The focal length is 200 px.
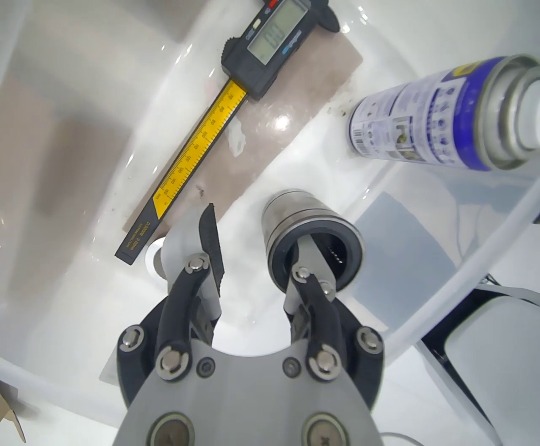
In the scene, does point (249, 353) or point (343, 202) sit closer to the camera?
point (343, 202)

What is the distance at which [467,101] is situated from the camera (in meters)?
0.067

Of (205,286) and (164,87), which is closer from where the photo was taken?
(205,286)

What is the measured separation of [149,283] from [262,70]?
191 millimetres

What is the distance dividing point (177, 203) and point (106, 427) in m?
0.365

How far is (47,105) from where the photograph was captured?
0.425 ft

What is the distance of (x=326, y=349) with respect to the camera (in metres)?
0.062

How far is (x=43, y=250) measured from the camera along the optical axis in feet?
0.541

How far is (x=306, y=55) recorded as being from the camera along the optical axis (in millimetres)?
132

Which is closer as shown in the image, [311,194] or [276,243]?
[276,243]

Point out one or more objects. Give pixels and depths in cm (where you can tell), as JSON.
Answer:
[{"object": "blue-and-white spray can", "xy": [438, 121], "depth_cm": 7.8}, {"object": "digital caliper", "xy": [211, 126], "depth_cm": 13.6}, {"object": "steel cylindrical bearing", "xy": [309, 230]}]

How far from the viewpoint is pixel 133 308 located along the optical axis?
192mm

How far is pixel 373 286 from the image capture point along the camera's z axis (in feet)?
0.697

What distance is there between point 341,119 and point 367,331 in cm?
14.2

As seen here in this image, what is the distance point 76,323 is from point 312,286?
0.810 feet

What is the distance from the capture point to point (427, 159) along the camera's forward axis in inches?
3.81

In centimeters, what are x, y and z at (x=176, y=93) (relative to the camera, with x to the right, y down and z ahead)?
(-5.4, -9.1, 13.5)

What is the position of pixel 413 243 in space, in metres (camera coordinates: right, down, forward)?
(0.158, 0.018, 0.196)
